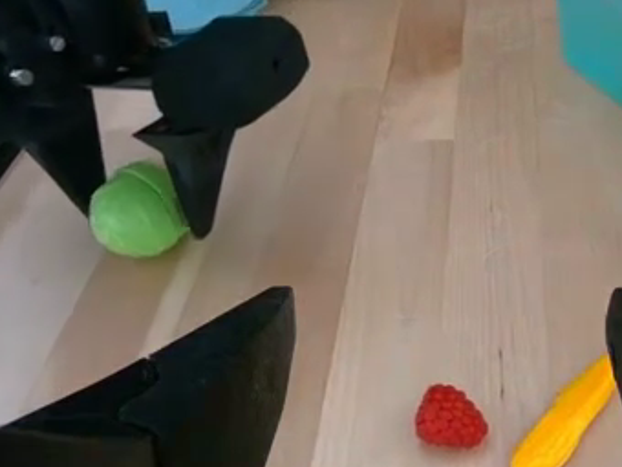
| the red strawberry at (450, 422) grip opening (inches) | 1.0 |
